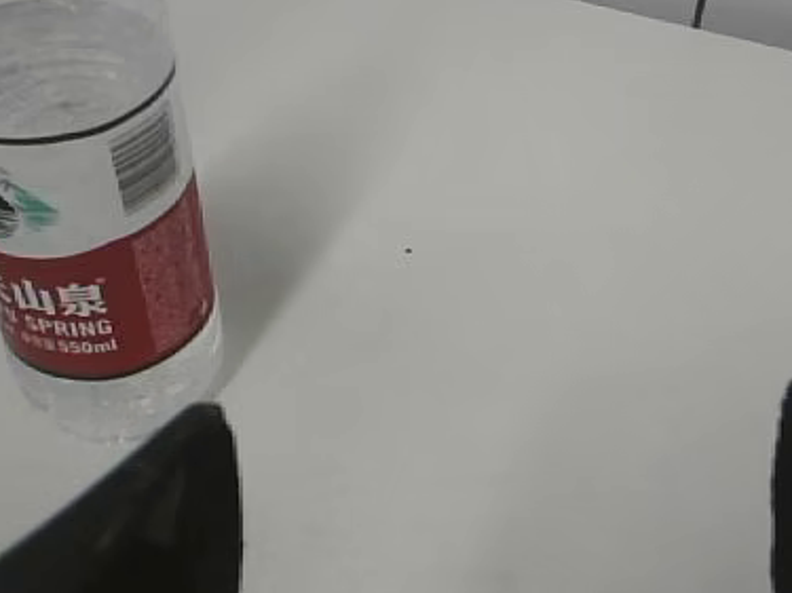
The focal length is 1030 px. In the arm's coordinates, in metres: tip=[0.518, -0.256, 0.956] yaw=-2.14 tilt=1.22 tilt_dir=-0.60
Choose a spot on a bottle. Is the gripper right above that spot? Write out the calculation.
Bottle: pixel (51, 119)
Spot straight below the gripper: below the image
Offset right in the image ≈ -0.101 m
Offset up in the image ≈ 0.131 m
Image right, in the arm's axes = (cos(yaw), sin(yaw)) = (cos(-2.14), sin(-2.14)) = (-0.539, -0.842)
Image up, in the arm's axes = (-sin(yaw), cos(yaw)) = (0.842, -0.539)
Move = offset right · image right + offset up · image up = -0.101 · (-0.539, -0.842) + 0.131 · (0.842, -0.539) = (0.165, 0.014) m
New position = tip + move = (0.518, -0.256) + (0.165, 0.014) = (0.683, -0.242) m
Length of the move = √(0.165² + 0.014²) = 0.166 m
Lined up (within 0.02 m)? 0.166 ≥ 0.02, so no
